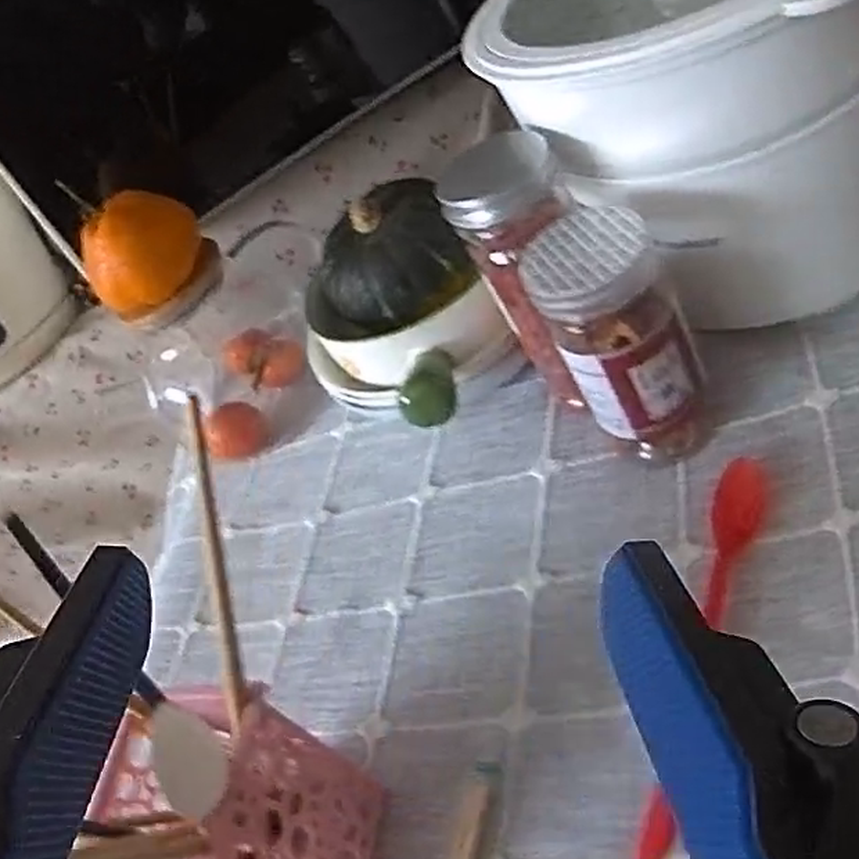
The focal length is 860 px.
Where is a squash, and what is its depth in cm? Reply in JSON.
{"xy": [139, 243], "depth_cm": 49.9}
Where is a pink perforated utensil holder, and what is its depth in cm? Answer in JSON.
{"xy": [293, 823], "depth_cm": 28.4}
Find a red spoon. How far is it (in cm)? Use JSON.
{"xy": [739, 499], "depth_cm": 34.4}
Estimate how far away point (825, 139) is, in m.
0.328
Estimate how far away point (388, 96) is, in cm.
62.4
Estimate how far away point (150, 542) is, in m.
0.755
